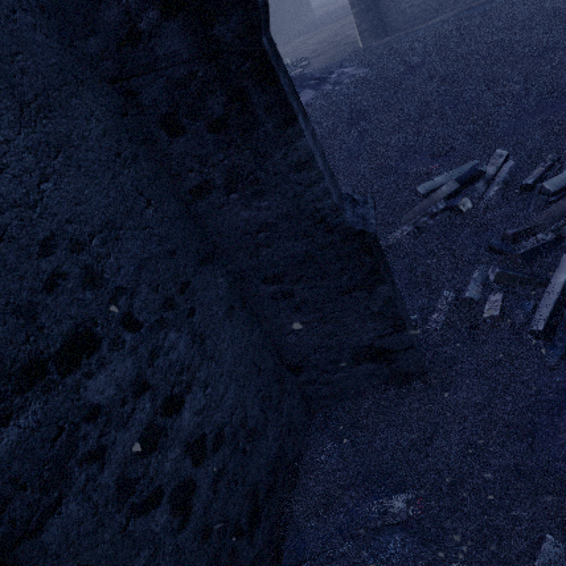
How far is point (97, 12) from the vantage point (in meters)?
2.43

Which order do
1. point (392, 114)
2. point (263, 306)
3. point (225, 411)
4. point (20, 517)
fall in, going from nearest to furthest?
point (20, 517) → point (225, 411) → point (263, 306) → point (392, 114)

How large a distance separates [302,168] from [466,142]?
20.5ft

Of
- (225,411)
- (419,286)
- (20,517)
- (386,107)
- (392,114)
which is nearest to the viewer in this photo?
(20,517)

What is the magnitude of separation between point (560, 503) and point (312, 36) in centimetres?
3777

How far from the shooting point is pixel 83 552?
2.31m

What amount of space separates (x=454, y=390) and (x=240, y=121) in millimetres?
3233

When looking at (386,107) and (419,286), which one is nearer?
(419,286)

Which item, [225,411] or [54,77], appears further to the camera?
[225,411]

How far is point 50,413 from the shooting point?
221cm

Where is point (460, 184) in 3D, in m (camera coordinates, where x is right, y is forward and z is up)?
(2.85, 6.62, 1.59)

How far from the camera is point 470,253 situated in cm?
561

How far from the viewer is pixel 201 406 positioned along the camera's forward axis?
3167mm

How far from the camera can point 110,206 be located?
2.62 metres

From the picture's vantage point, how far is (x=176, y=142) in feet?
9.58

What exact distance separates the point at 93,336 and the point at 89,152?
1093 mm

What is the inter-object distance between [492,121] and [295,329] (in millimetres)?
7155

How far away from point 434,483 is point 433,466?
13cm

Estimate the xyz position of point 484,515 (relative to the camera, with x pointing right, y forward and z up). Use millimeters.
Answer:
(1474, 3192, -1679)

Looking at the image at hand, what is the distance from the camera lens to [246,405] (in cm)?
364

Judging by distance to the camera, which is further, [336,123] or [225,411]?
[336,123]

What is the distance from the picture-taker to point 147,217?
2.88m

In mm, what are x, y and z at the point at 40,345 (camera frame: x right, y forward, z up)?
(-1222, 2188, -308)
